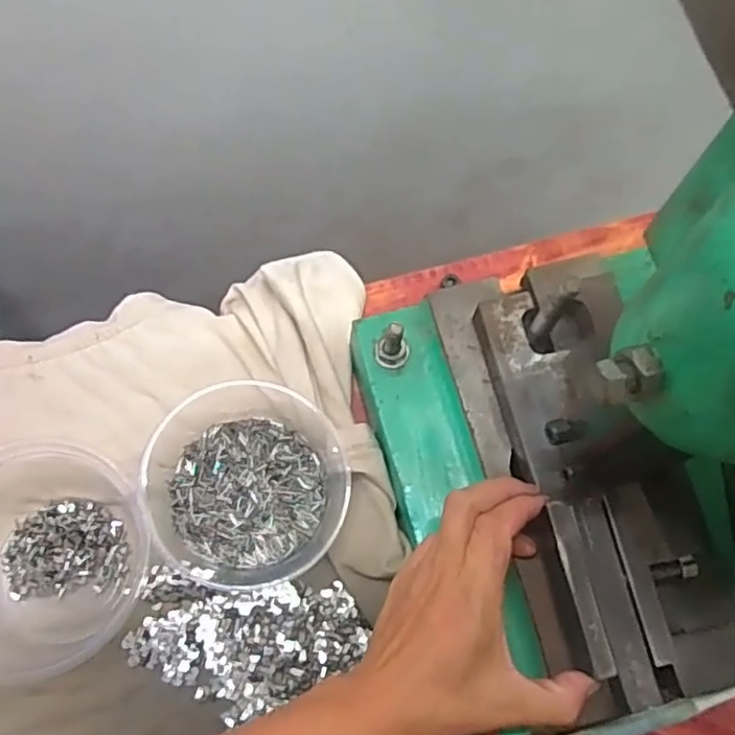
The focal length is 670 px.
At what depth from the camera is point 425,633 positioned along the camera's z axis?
0.306 meters

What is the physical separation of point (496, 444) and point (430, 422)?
4.1 cm

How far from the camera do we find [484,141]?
648 millimetres

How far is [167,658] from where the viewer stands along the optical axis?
383 mm

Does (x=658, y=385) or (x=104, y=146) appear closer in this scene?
(x=658, y=385)

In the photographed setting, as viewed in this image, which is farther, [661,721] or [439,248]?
[439,248]

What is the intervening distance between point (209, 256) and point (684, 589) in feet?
1.826

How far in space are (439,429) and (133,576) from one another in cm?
21.1

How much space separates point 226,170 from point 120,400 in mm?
283

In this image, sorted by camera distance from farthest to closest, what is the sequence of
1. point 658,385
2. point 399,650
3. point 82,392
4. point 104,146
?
point 104,146 → point 82,392 → point 399,650 → point 658,385

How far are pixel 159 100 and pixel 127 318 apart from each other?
0.205 meters

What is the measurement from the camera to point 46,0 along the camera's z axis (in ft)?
1.587

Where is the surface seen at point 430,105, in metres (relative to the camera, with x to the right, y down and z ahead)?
(0.050, -0.209, 0.589)

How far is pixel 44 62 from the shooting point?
526mm

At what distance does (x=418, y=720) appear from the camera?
0.292 m

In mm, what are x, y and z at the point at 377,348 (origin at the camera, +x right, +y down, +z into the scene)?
(6, -9, 413)

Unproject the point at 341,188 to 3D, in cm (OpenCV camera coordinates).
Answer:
(-2.5, -16.0, 65.0)

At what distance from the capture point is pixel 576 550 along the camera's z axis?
1.058 feet

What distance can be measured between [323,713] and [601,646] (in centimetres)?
13.5

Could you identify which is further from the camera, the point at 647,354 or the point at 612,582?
the point at 612,582

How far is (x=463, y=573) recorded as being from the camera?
312mm

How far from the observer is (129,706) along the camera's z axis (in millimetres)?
375

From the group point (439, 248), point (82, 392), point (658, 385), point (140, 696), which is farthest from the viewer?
point (439, 248)
